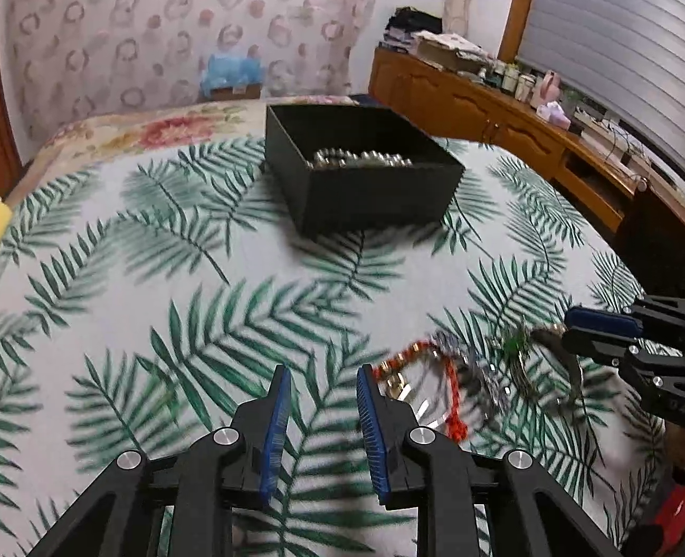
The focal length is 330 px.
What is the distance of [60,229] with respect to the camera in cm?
19.1

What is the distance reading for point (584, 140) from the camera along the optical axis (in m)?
1.187

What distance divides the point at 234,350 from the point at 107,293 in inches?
3.74

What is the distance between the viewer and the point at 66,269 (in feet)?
0.553

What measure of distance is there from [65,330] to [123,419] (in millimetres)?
74

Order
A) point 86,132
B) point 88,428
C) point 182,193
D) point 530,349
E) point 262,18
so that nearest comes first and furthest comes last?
point 88,428 < point 530,349 < point 182,193 < point 86,132 < point 262,18

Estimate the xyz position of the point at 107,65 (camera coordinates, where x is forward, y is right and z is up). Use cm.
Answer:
(119.3, -131.6, 125.9)

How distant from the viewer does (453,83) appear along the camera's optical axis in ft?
4.721

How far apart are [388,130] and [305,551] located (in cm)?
33.8

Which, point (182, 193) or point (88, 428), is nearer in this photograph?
point (88, 428)

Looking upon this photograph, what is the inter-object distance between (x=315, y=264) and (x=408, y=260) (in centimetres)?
6.7

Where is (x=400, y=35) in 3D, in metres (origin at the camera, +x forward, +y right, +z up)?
(1.695, 0.411, 1.624)

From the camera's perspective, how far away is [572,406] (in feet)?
0.544

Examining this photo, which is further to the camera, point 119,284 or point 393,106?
point 393,106

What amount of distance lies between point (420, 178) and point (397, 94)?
1.998 m

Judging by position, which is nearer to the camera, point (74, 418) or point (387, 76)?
point (74, 418)

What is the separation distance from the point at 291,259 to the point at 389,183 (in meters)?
0.083

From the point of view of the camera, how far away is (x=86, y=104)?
50.16 inches

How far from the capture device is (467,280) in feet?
0.742

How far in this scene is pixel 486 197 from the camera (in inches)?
12.69

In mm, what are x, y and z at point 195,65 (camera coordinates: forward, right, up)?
(1498, -855, 1296)

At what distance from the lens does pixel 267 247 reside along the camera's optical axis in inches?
8.35

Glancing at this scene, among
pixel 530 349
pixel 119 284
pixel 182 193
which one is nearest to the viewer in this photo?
pixel 119 284
